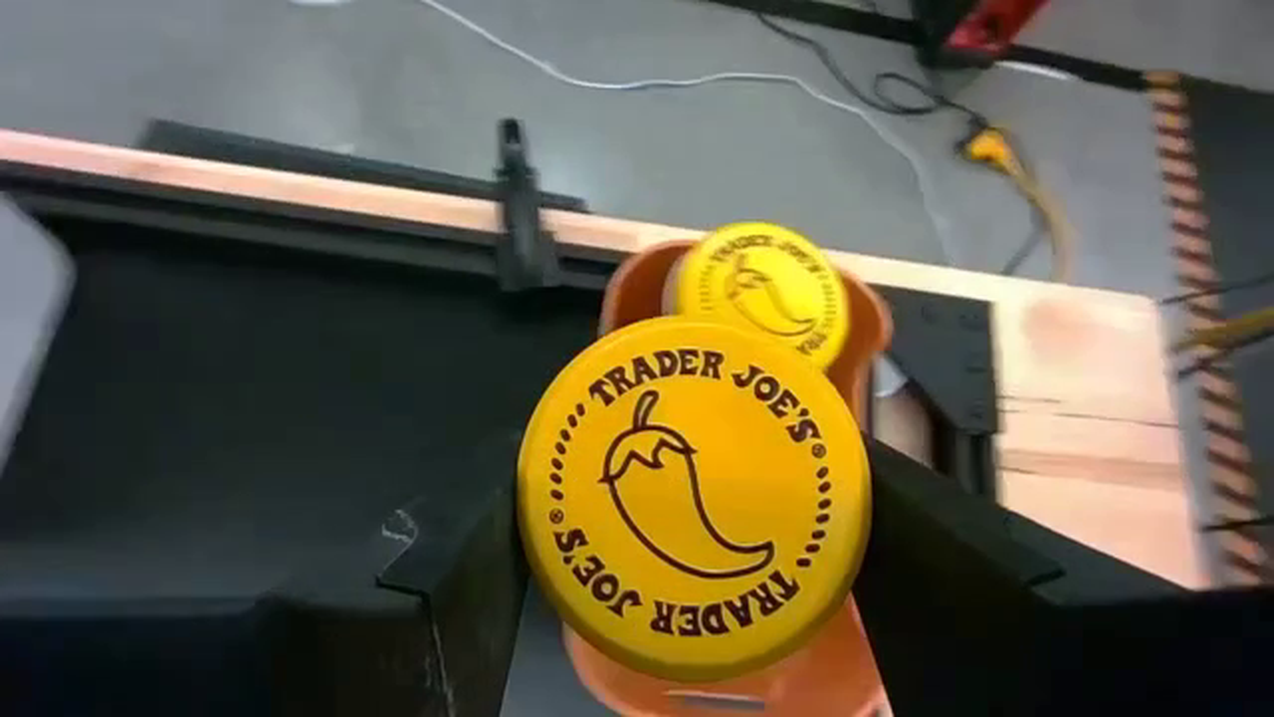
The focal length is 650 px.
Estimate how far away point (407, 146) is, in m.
1.220
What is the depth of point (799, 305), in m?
0.176
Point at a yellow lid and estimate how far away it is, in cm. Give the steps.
Location: (759, 279)
Edges: (689, 253), (847, 314)
Apparent span = √((847 − 689)² + (314 − 253)²) = 169 px
Actual span ≈ 4.7 cm
Distance = focal length × actual span / apparent span = 650 × 4.7 / 169 = 18.1 cm
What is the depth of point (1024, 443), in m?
0.298
